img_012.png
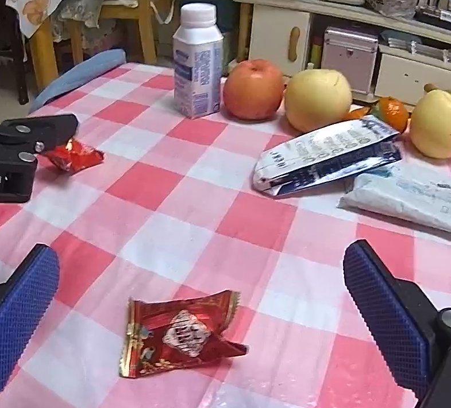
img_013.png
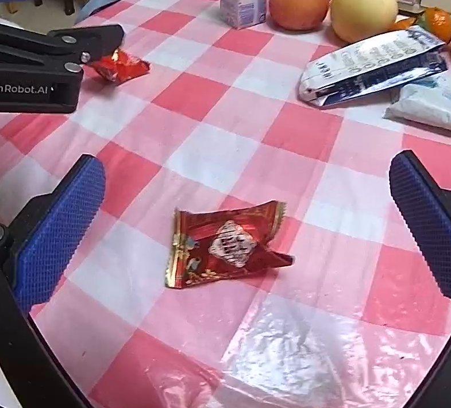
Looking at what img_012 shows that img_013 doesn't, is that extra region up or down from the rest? up
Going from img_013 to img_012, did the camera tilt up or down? up
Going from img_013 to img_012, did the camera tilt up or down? up
